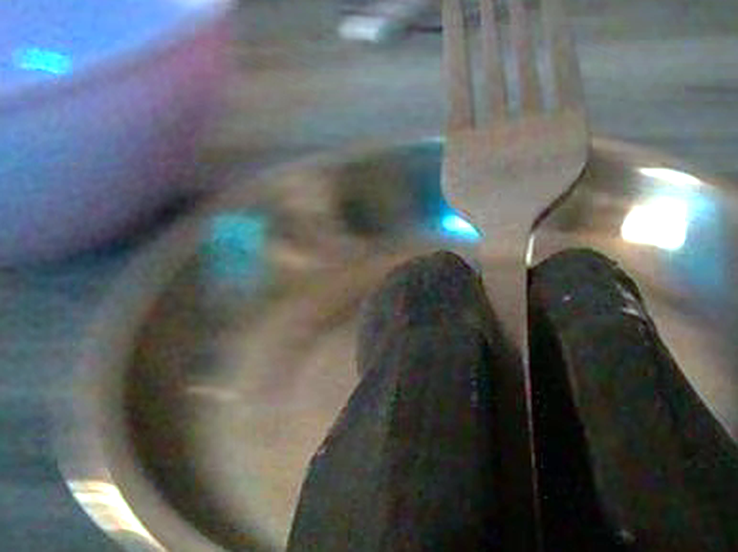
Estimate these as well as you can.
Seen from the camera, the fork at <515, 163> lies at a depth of 4.5 inches.
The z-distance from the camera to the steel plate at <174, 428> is 6.7 inches.
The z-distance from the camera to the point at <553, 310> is 3.1 inches.
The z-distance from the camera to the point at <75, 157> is 8.4 inches.
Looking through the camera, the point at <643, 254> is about 7.3 inches away.
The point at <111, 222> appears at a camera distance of 9.4 inches.
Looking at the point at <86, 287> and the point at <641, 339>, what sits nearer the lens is the point at <641, 339>.
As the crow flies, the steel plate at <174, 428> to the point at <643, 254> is 4.6 inches.
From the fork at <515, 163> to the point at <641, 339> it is 1.9 inches.
